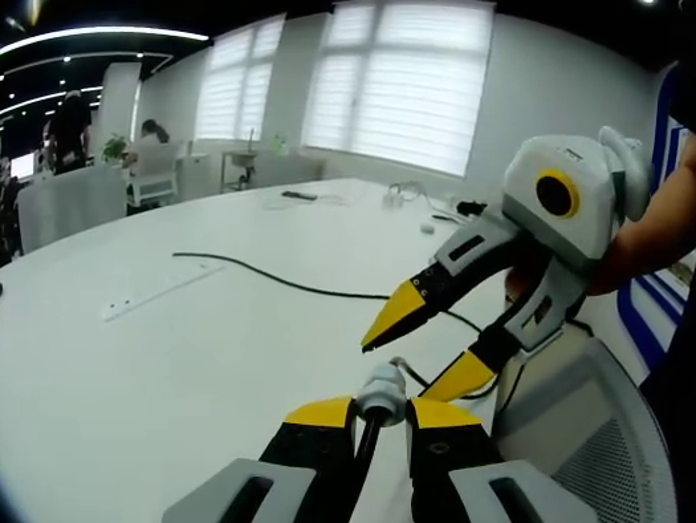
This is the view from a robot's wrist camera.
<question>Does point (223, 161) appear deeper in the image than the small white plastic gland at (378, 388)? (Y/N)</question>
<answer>Y</answer>
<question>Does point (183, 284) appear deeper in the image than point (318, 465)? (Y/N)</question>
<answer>Y</answer>
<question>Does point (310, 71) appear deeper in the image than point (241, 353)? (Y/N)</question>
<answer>Y</answer>
